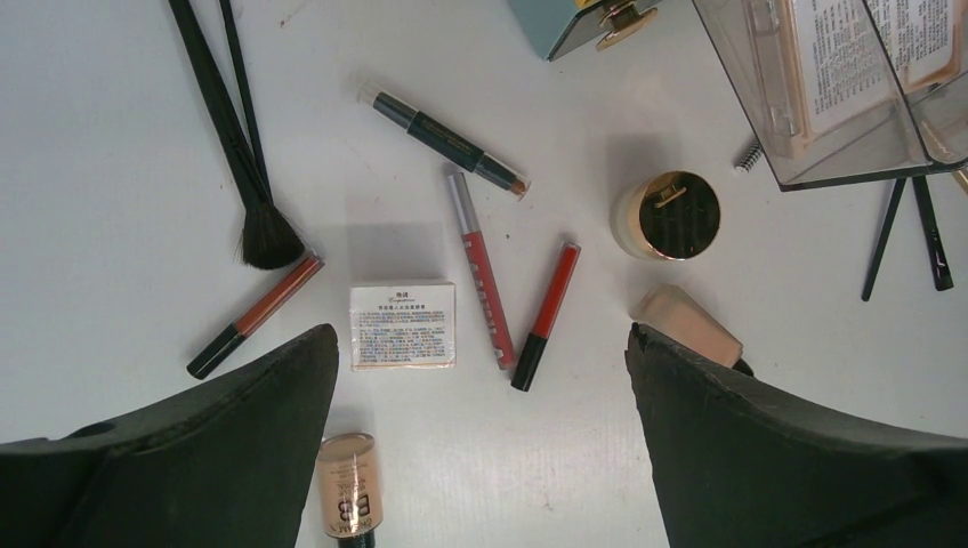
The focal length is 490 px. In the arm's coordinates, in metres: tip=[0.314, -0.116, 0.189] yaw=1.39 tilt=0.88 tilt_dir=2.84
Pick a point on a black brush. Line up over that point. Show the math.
Black brush: at (273, 248)
Where the gripper would land: (451, 306)
Offset right in the image ≈ -0.106 m
Offset up in the image ≈ 0.035 m
Image right, in the arm's axes = (cos(yaw), sin(yaw)) = (cos(1.39), sin(1.39)) = (0.180, 0.984)
Image up, in the arm's axes = (-sin(yaw), cos(yaw)) = (-0.984, 0.180)
Move = offset right * image right + offset up * image up = -0.106 * (0.180, 0.984) + 0.035 * (-0.984, 0.180) = (-0.054, -0.098) m
Target = tip + move = (0.314, -0.116) + (-0.054, -0.098) = (0.260, -0.214) m
Length of the move = sqrt((-0.054)^2 + (-0.098)^2) = 0.112 m
Already lined up (within 0.02 m)? 0.112 >= 0.02, so no
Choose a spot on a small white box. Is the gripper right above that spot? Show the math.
Small white box: at (401, 314)
Where the gripper would land: (451, 306)
Offset right in the image ≈ -0.028 m
Offset up in the image ≈ -0.004 m
Image right, in the arm's axes = (cos(yaw), sin(yaw)) = (cos(1.39), sin(1.39)) = (0.180, 0.984)
Image up, in the arm's axes = (-sin(yaw), cos(yaw)) = (-0.984, 0.180)
Move = offset right * image right + offset up * image up = -0.028 * (0.180, 0.984) + (-0.004) * (-0.984, 0.180) = (-0.001, -0.028) m
Target = tip + move = (0.314, -0.116) + (-0.001, -0.028) = (0.313, -0.144) m
Length of the move = sqrt((-0.001)^2 + (-0.028)^2) = 0.028 m
Lined up (within 0.02 m)? 0.028 >= 0.02, so no
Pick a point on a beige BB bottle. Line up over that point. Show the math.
Beige BB bottle: at (347, 474)
Where the gripper would land: (451, 306)
Offset right in the image ≈ -0.061 m
Offset up in the image ≈ -0.101 m
Image right, in the arm's axes = (cos(yaw), sin(yaw)) = (cos(1.39), sin(1.39)) = (0.180, 0.984)
Image up, in the arm's axes = (-sin(yaw), cos(yaw)) = (-0.984, 0.180)
Move = offset right * image right + offset up * image up = -0.061 * (0.180, 0.984) + (-0.101) * (-0.984, 0.180) = (0.088, -0.078) m
Target = tip + move = (0.314, -0.116) + (0.088, -0.078) = (0.402, -0.194) m
Length of the move = sqrt(0.088^2 + (-0.078)^2) = 0.118 m
Already lined up (within 0.02 m)? 0.118 >= 0.02, so no
